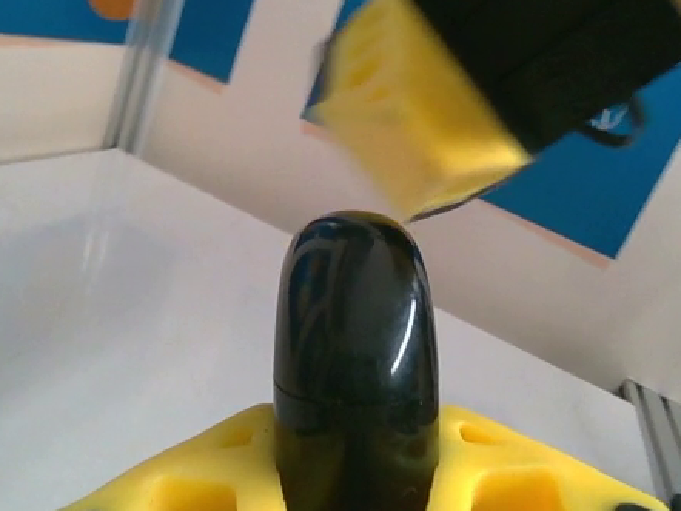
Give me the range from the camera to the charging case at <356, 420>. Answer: 6.6 centimeters
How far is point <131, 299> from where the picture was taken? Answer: 50.2 centimeters
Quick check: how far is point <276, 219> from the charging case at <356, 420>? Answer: 74.9 centimeters
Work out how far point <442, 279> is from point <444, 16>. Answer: 61.2 centimeters
